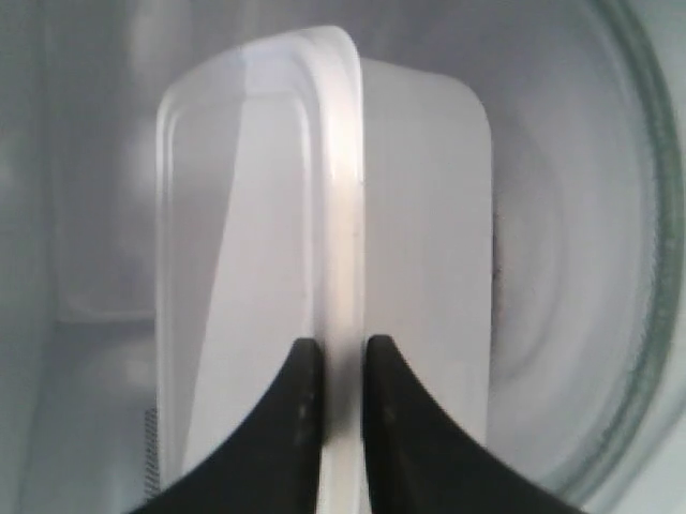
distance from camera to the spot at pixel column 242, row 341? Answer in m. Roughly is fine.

0.17 metres

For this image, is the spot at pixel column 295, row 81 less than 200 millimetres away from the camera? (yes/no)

Yes

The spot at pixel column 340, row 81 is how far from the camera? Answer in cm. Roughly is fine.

12 centimetres

